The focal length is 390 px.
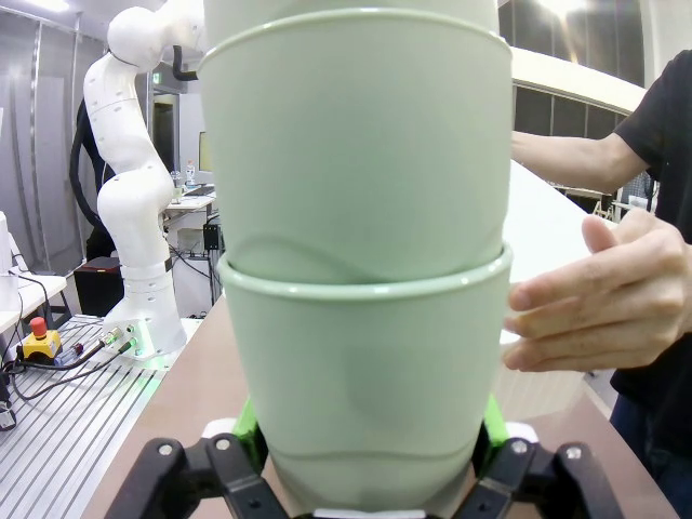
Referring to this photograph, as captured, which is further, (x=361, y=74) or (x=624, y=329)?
(x=624, y=329)

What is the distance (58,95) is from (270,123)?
420.5cm

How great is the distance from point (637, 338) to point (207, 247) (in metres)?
2.459

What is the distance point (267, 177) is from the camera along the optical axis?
0.236 feet

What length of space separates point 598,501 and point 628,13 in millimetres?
7191

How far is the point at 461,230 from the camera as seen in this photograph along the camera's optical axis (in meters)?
0.075

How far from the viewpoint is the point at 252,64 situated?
0.209 ft

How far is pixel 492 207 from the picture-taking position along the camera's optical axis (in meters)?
0.079

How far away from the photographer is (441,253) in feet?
0.246

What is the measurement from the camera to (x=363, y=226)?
2.80 inches

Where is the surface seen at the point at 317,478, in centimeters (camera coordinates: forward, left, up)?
(9.5, 0.8, -5.6)

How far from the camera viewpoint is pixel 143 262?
28.37 inches

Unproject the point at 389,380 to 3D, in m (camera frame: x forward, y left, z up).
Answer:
(0.079, -0.009, -0.022)

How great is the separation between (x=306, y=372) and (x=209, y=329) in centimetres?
61.5

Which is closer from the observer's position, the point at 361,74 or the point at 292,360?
the point at 361,74

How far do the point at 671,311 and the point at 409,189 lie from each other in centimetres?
15.7

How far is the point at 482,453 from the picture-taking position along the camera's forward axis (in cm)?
10.5

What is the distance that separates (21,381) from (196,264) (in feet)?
6.084

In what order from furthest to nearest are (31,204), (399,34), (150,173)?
(31,204), (150,173), (399,34)

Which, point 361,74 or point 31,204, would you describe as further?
point 31,204

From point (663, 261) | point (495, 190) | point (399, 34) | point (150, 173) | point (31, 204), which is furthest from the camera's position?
point (31, 204)

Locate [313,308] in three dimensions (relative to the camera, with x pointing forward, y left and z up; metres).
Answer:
(0.075, 0.006, -0.007)

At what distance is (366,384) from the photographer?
3.14 inches
